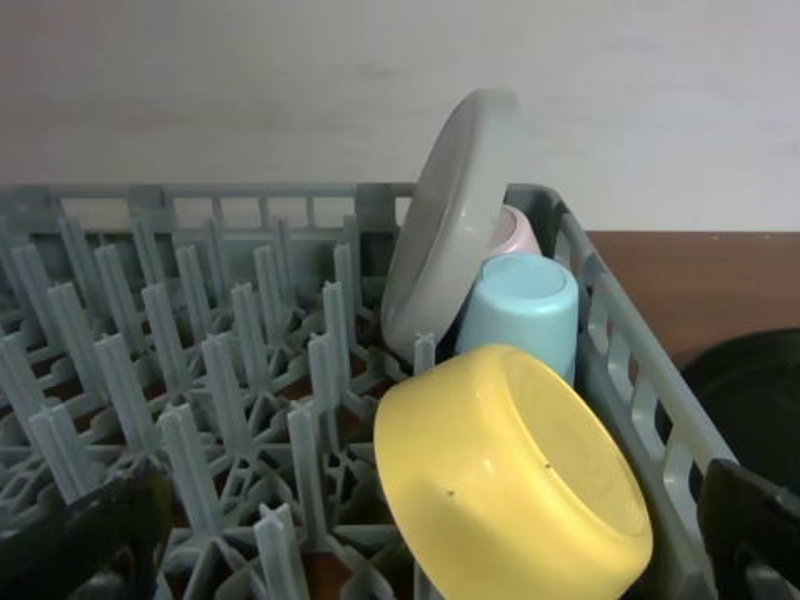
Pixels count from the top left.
Along the approach direction, how far is the light-blue cup at [520, 315] past the fingertips?
Options: 0.086 m | 0.165 m
0.165 m

lateral delta fingertips to the light-blue cup at [520, 315]
Options: 0.041 m to the right | 0.041 m to the left
0.041 m to the right

